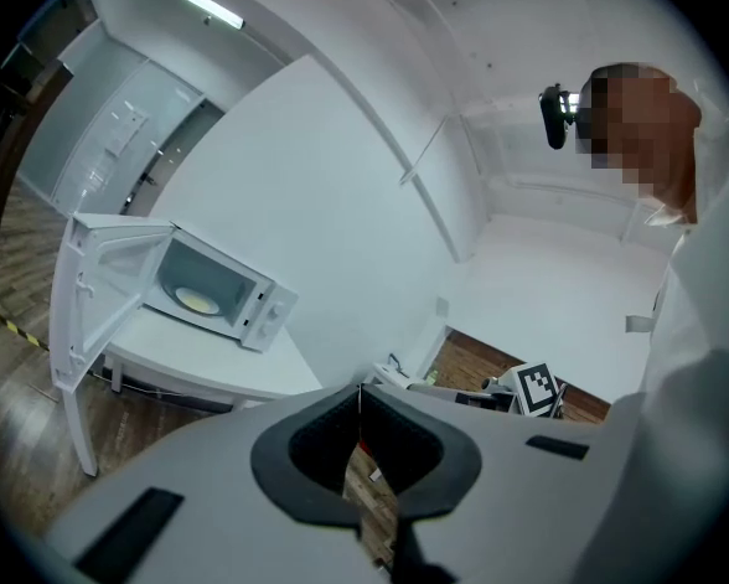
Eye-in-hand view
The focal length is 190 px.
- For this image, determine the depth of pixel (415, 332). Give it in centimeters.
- ~199.4 centimeters
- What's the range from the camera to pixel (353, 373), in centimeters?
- ~157.4 centimeters
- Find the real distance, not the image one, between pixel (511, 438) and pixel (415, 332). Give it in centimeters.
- ~205.8 centimeters
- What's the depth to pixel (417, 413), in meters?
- ~0.067 meters
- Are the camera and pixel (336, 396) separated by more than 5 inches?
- no
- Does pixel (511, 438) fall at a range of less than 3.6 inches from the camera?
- yes
